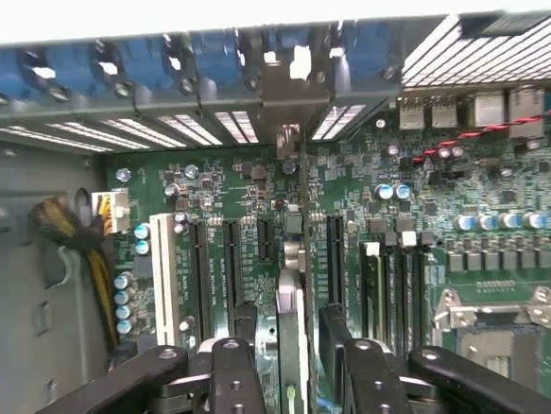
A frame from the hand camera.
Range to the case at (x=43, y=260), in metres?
0.17

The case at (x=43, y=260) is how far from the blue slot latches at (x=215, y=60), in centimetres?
13

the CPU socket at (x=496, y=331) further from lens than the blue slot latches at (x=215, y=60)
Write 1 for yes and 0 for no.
1

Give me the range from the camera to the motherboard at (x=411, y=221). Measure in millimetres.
218

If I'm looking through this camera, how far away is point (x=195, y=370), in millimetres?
97

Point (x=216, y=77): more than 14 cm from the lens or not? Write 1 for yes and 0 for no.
0

